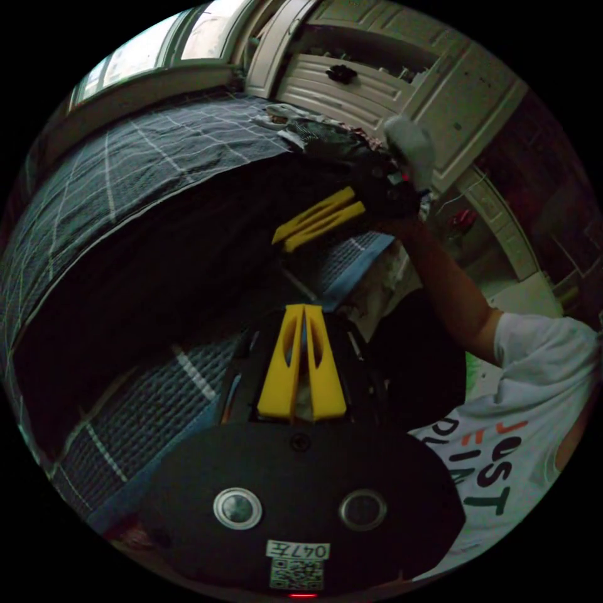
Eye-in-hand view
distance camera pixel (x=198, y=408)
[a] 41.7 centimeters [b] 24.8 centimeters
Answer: b
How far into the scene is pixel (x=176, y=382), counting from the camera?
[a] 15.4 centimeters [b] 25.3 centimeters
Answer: b
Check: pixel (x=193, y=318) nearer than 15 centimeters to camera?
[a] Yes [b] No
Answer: b
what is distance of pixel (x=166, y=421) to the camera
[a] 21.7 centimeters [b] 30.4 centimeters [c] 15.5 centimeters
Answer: a
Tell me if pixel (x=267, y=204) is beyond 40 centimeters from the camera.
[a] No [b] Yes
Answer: b
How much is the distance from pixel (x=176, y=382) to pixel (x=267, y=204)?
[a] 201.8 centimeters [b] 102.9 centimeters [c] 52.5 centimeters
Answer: c
